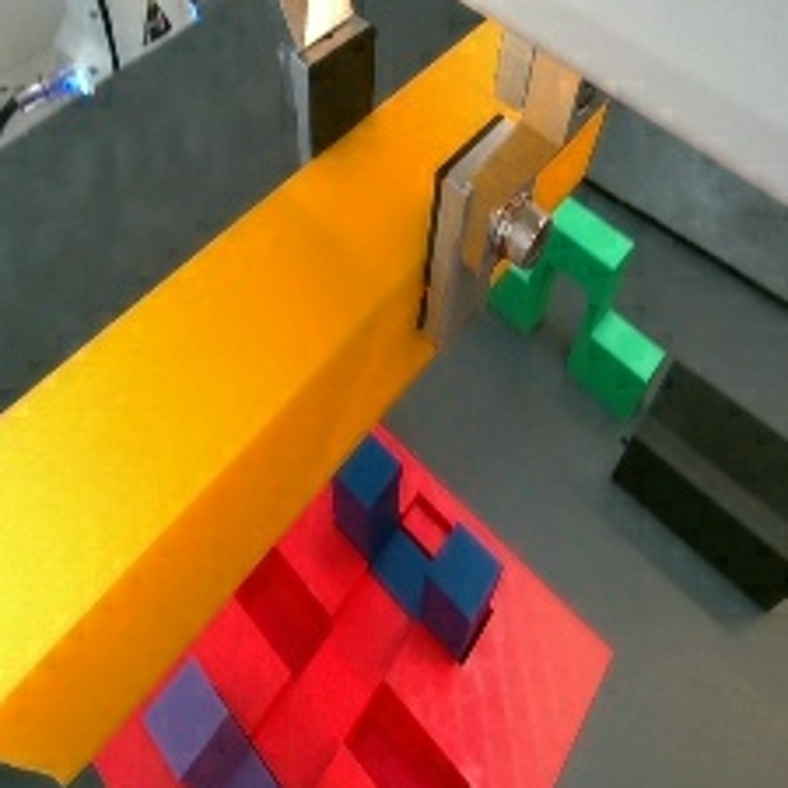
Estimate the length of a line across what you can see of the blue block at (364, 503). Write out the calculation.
Actual span ≈ 5.5 cm
Opposite edges: (340, 528), (402, 466)
Apparent span = √((402 - 340)² + (528 - 466)²) = 88 px
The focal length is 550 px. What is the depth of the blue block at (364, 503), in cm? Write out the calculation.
Distance = focal length × actual span / apparent span = 550 × 5.5 / 88 = 34.4 cm
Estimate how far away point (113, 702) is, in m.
0.11
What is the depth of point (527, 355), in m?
0.49
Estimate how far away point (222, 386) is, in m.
0.11
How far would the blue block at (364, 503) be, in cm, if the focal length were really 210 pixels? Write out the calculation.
Distance = focal length × actual span / apparent span = 210 × 5.5 / 88 = 13.1 cm
